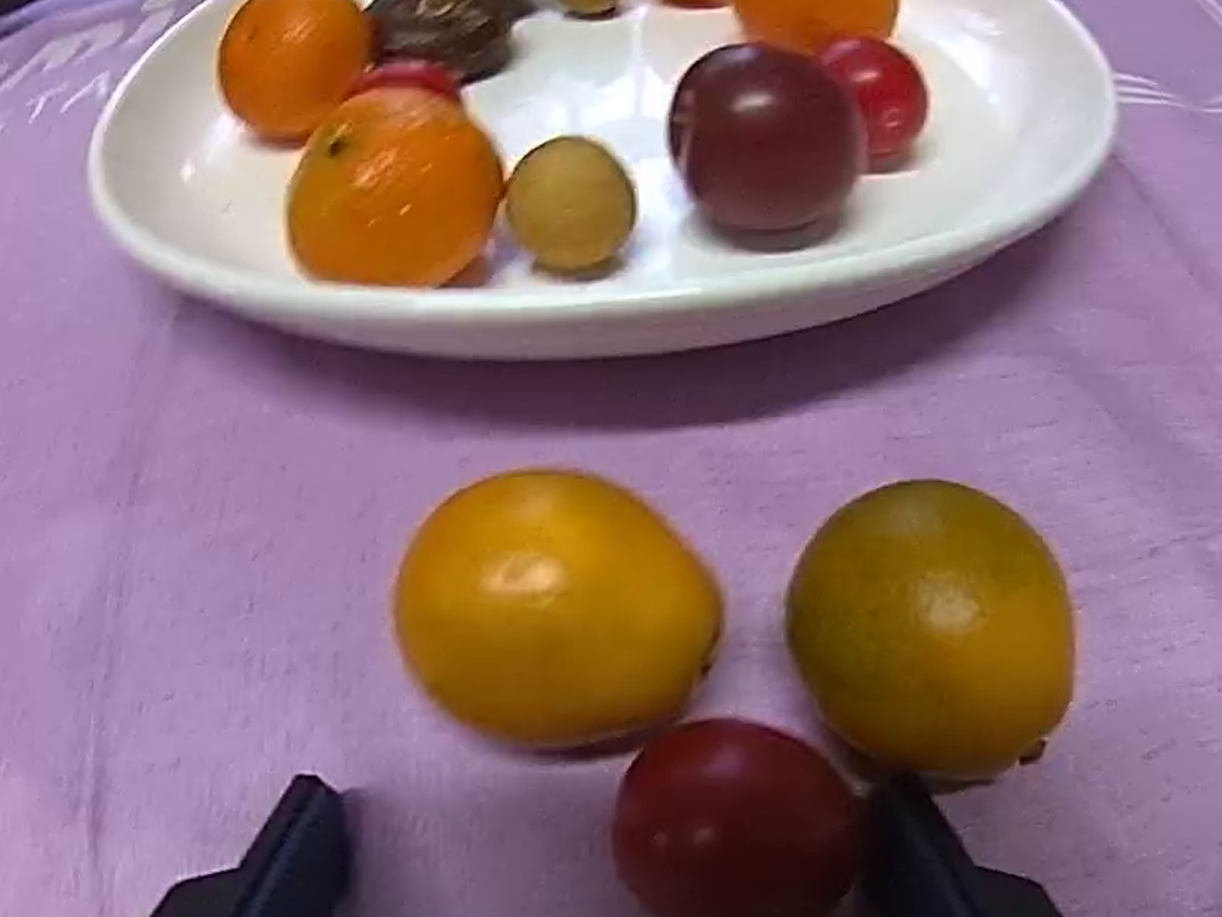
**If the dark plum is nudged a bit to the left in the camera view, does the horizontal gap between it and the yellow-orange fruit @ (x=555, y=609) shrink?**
yes

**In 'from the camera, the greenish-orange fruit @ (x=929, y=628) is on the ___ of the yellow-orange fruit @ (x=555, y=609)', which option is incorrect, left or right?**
left

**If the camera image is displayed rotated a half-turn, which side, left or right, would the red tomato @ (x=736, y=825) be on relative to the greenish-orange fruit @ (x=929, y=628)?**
right

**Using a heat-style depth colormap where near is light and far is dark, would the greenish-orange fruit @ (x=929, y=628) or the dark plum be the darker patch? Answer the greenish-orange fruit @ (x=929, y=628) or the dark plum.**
the dark plum

